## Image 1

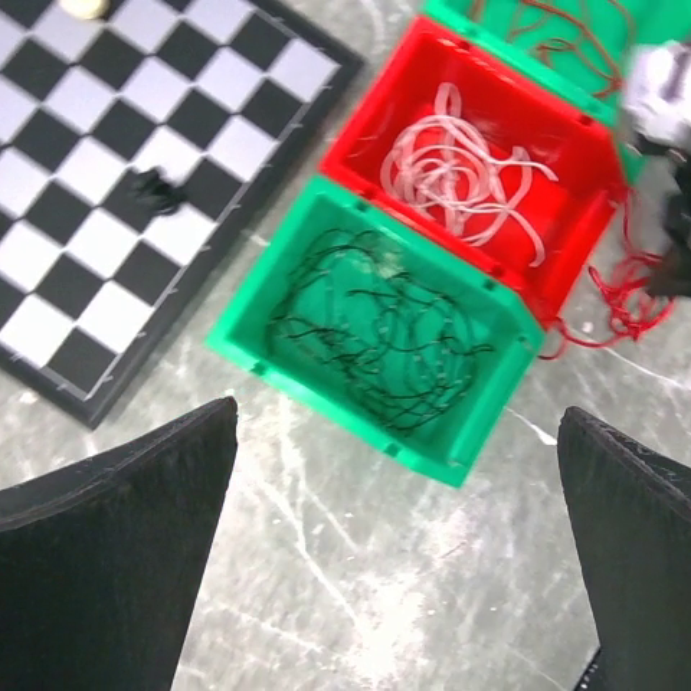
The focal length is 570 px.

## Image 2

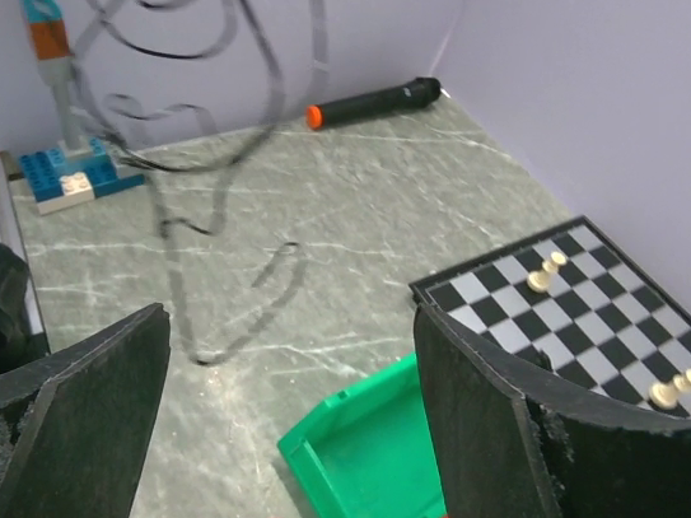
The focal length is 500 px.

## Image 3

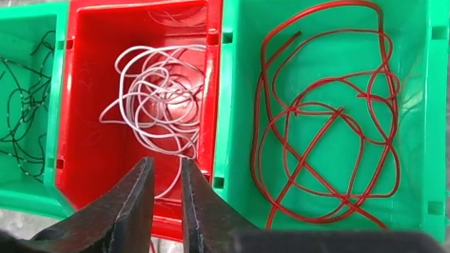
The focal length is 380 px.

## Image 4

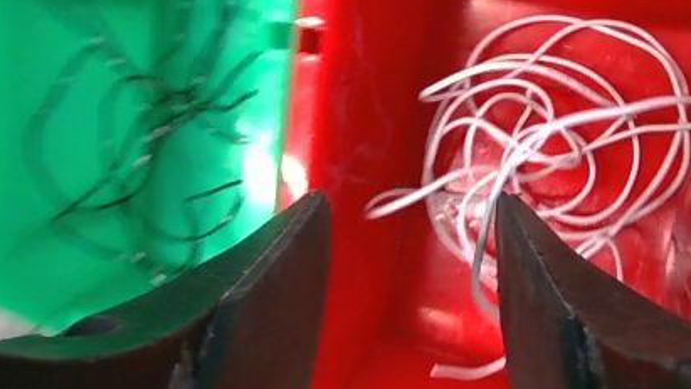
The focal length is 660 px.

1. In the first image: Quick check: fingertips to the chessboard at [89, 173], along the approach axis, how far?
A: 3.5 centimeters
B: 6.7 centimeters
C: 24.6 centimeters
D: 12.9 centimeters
C
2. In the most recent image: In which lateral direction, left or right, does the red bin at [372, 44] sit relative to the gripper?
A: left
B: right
A
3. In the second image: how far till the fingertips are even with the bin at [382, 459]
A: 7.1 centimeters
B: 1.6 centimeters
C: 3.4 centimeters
A
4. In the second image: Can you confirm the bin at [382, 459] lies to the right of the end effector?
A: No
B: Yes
B
